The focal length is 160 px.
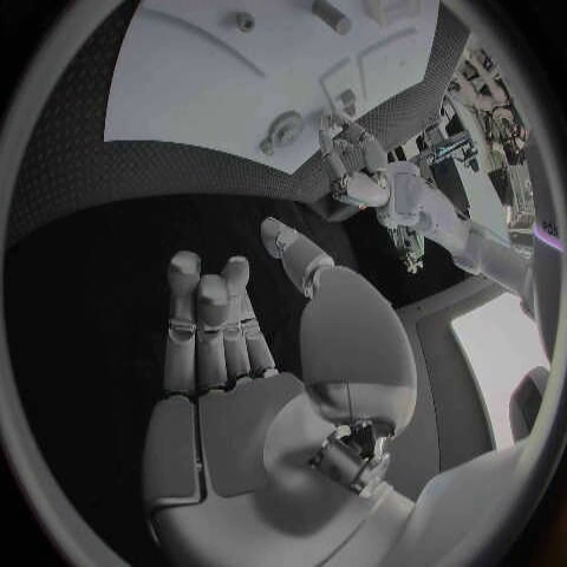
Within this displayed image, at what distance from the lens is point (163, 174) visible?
0.582ft

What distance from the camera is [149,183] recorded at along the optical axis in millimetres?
171

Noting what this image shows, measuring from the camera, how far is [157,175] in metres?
0.171

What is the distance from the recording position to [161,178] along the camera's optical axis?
18.1 cm

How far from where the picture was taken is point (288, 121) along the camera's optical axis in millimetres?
196

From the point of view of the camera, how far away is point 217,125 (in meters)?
0.162

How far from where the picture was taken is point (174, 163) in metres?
0.174

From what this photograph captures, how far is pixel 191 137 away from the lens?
0.156m

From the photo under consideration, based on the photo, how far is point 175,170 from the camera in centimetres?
18.7

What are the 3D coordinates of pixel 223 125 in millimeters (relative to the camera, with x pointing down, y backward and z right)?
(-169, -167, -74)
